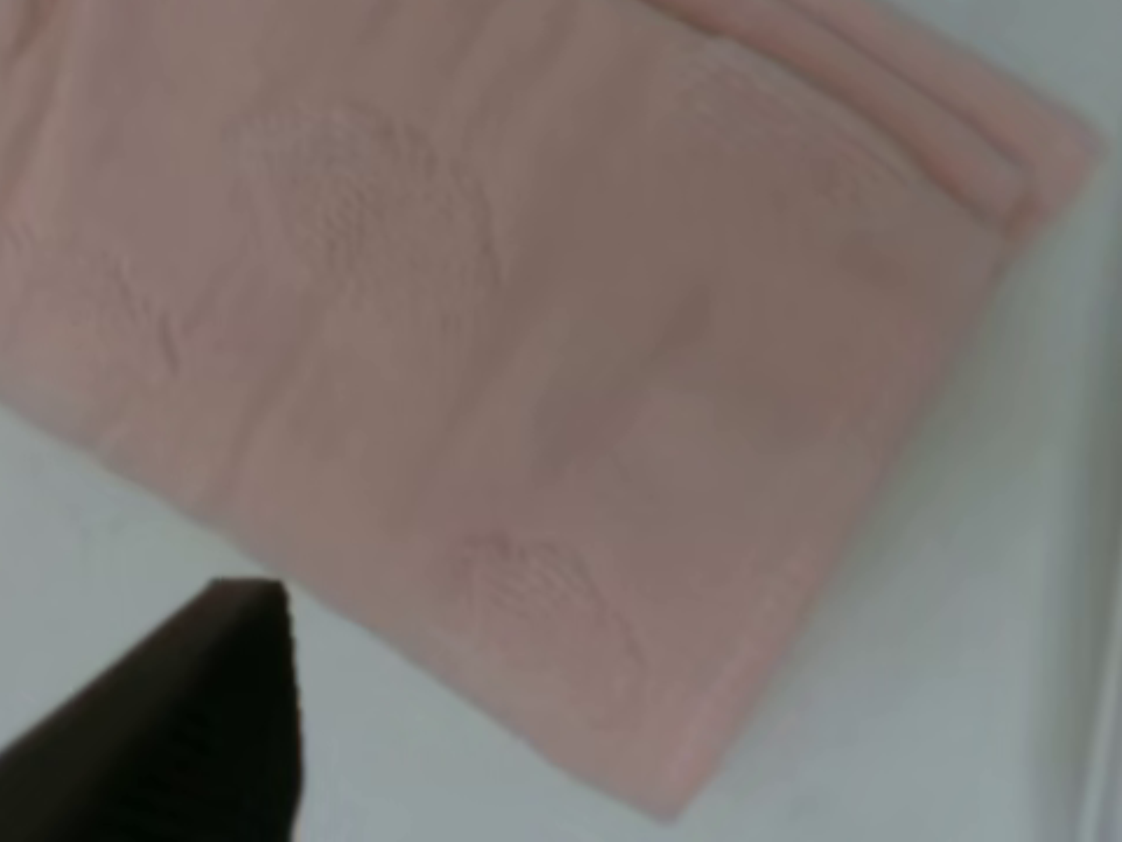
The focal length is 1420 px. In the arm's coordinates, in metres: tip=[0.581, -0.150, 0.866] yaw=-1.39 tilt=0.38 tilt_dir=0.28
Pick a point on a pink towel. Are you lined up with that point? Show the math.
Pink towel: at (460, 260)
Where the gripper would land: (694, 470)
Offset right in the picture ≈ -0.036 m
Offset up in the picture ≈ 0.032 m
Picture right, in the arm's axes = (cos(yaw), sin(yaw)) = (cos(-1.39), sin(-1.39)) = (0.180, -0.984)
Picture up, in the arm's axes = (-sin(yaw), cos(yaw)) = (0.984, 0.180)
Move = offset right × picture right + offset up × picture up = -0.036 × (0.180, -0.984) + 0.032 × (0.984, 0.180) = (0.025, 0.041) m
Goal = tip + move = (0.581, -0.150) + (0.025, 0.041) = (0.606, -0.109) m
Distance to move = √(0.025² + 0.041²) = 0.048 m
Lined up (within 0.02 m)? 0.048 ≥ 0.02, so no
